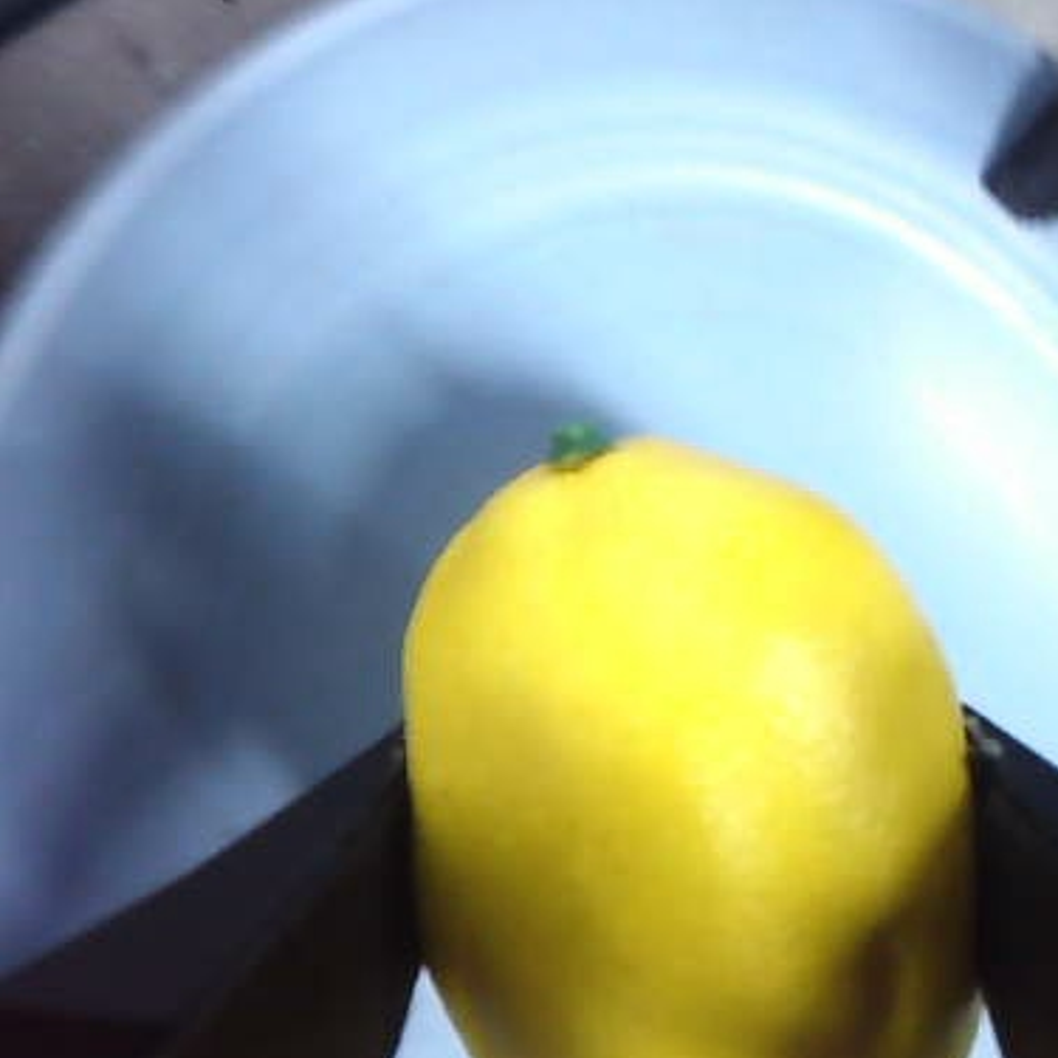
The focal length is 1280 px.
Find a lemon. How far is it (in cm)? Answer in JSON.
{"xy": [684, 729], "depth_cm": 9.8}
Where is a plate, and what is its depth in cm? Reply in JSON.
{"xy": [622, 179], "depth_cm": 20.1}
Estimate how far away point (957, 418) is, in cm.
22.1
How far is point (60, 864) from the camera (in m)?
0.158
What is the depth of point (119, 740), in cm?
16.9
